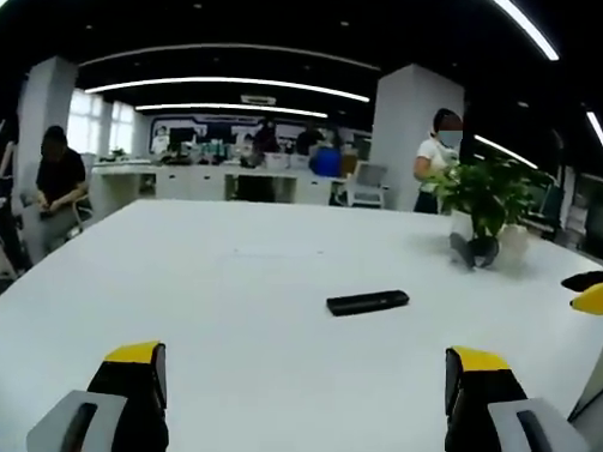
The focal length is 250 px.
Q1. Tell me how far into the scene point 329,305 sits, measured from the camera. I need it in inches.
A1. 15.1 inches

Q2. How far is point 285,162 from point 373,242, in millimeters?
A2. 2593 millimeters

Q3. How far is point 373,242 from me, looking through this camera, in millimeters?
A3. 734 millimeters

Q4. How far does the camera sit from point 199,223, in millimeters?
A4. 752 millimeters

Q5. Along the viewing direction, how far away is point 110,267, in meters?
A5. 0.403 meters

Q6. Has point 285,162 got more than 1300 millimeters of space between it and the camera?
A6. Yes

